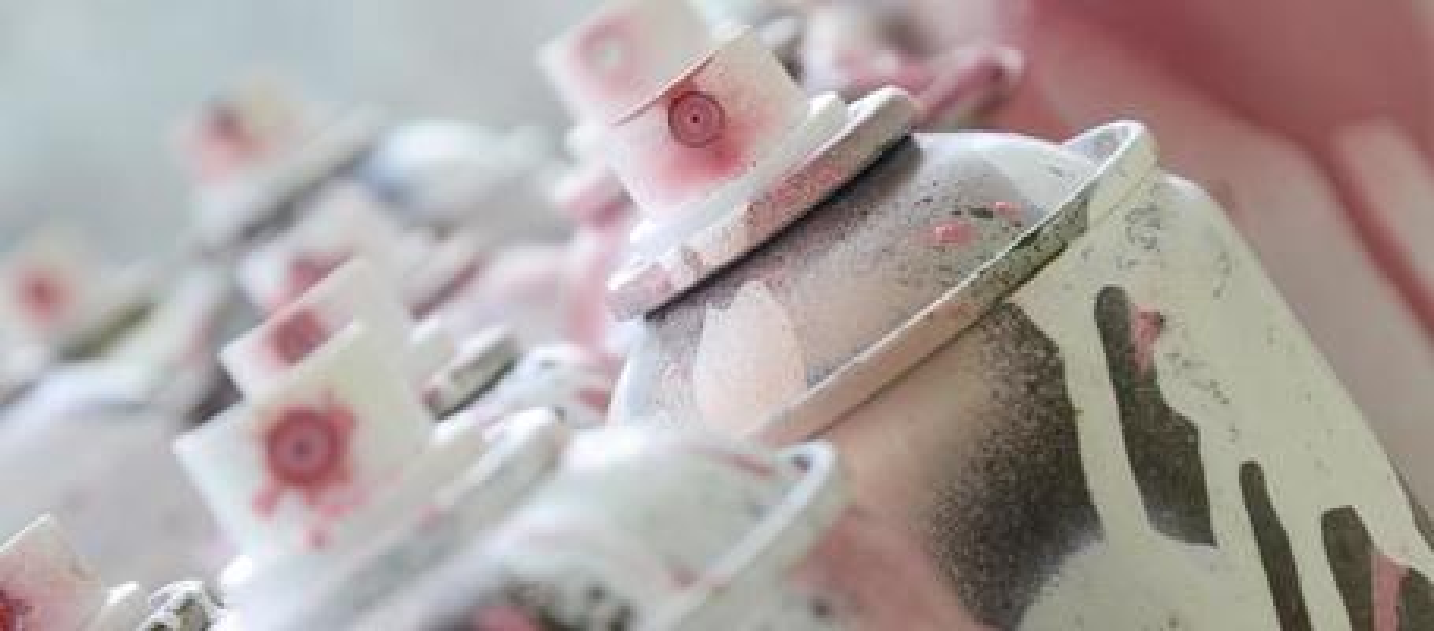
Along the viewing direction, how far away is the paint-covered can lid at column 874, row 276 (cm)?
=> 38.2 cm.
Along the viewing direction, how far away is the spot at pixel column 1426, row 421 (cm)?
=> 47.1 cm.
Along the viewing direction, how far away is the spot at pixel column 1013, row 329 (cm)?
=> 37.7 cm.
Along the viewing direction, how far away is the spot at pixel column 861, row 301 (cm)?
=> 38.1 cm.
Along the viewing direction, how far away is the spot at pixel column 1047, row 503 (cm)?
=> 37.5 cm.
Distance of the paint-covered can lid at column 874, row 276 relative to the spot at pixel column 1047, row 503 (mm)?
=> 30 mm.
